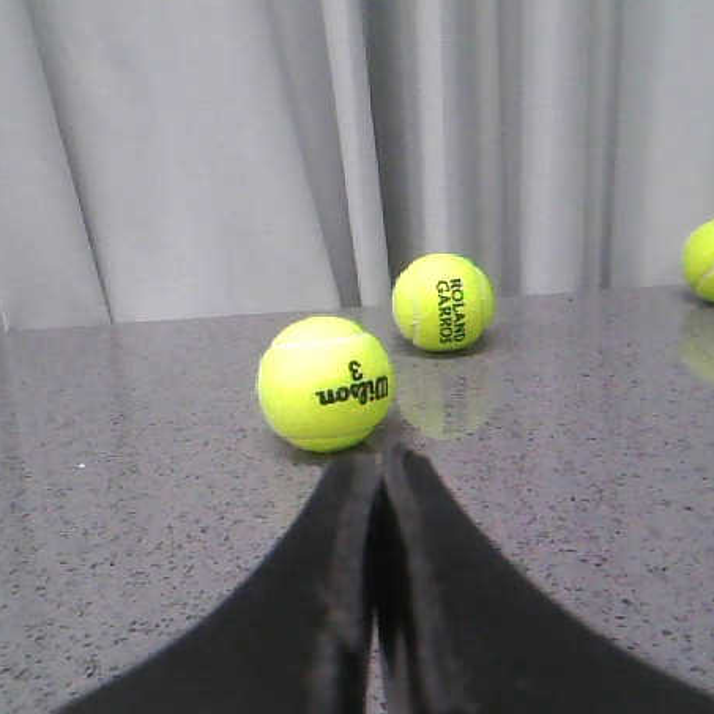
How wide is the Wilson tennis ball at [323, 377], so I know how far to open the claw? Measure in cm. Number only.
6.5
